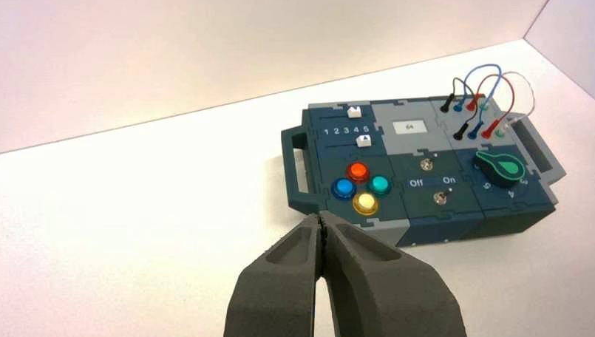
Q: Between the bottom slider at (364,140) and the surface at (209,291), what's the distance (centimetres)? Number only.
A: 29.3
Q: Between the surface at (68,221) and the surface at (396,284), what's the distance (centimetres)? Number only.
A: 54.9
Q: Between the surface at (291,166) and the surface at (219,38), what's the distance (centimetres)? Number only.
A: 25.1
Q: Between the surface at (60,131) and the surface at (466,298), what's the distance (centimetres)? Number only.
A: 69.3
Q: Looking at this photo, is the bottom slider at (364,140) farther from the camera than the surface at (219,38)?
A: No
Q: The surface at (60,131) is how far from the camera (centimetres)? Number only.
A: 54.9
